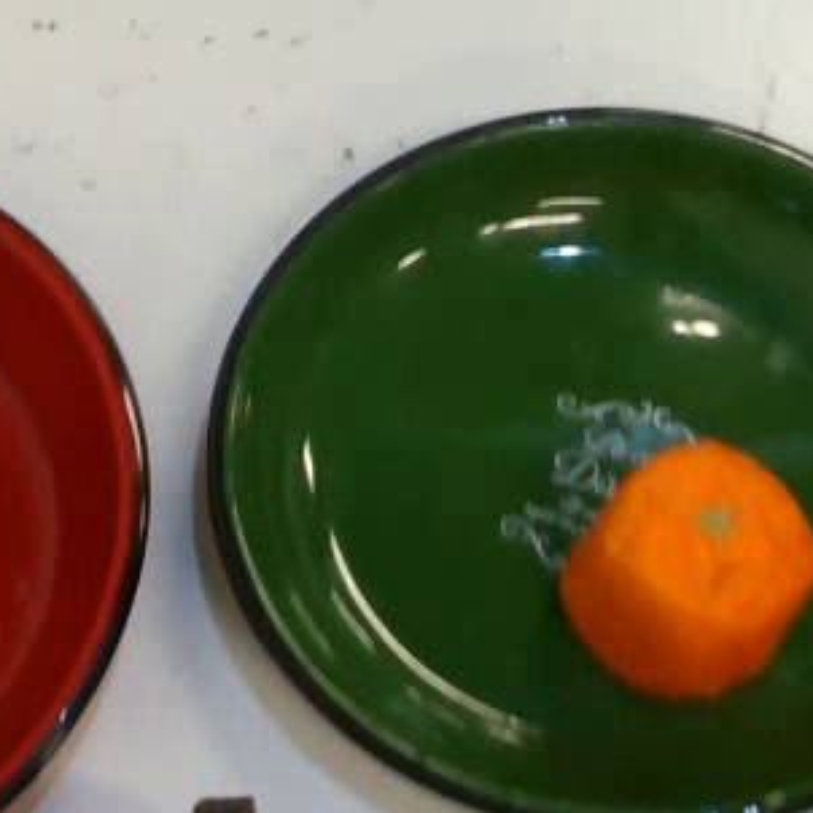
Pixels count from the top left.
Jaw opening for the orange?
~2.2 in

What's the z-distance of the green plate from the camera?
~19.5 in

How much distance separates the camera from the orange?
~16.1 in

